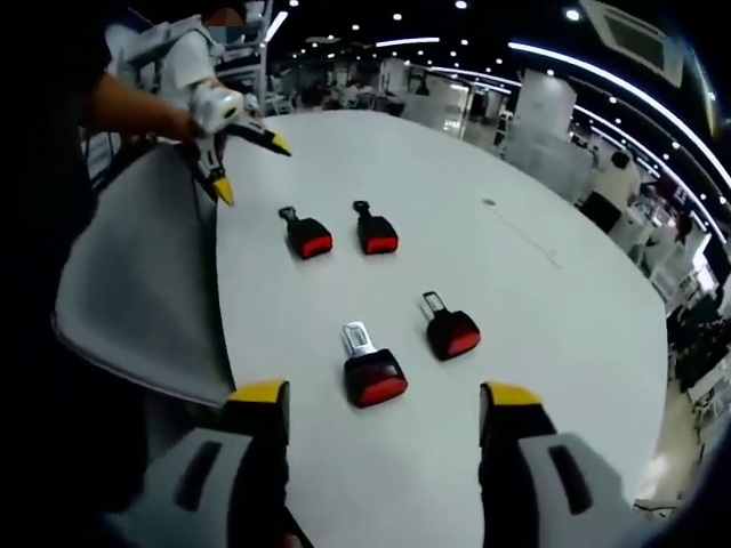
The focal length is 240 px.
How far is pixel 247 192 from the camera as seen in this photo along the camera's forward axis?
0.463 meters

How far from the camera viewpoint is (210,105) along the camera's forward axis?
0.207 m

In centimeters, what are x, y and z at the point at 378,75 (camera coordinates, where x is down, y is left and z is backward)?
(-409.4, -11.1, -357.2)

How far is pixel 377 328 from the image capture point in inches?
10.46

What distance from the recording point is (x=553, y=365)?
0.242 meters

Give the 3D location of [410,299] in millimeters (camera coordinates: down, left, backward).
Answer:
(25, -47, -300)

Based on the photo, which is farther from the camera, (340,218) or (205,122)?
(340,218)

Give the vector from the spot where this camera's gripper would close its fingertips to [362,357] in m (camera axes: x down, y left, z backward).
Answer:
(0.010, 0.014, -0.089)

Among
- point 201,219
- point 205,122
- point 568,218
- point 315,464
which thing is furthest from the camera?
point 568,218

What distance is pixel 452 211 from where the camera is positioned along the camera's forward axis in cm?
47.8

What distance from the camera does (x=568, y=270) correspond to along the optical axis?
0.399 meters

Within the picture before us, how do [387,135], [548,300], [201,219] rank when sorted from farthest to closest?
[387,135]
[201,219]
[548,300]

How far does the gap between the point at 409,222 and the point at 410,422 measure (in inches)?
13.09

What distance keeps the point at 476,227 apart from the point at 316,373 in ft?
1.305

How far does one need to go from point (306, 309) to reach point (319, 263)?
8.1 cm

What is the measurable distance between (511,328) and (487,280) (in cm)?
8.8

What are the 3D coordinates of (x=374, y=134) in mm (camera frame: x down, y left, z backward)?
(-647, -4, -935)

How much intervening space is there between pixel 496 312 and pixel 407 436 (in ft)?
0.667

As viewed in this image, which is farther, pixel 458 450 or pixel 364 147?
pixel 364 147

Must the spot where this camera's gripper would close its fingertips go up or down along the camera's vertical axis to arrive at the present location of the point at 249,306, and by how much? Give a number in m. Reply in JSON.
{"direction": "up", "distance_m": 0.029}

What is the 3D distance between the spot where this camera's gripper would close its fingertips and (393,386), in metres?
0.082

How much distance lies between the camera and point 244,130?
0.291 metres

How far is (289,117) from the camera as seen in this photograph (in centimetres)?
125.3

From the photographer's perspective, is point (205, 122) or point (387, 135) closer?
point (205, 122)

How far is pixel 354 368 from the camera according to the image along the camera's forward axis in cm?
20.5

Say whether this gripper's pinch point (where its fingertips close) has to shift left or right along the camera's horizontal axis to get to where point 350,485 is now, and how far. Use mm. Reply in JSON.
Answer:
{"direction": "left", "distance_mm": 23}

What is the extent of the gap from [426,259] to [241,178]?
0.503 meters
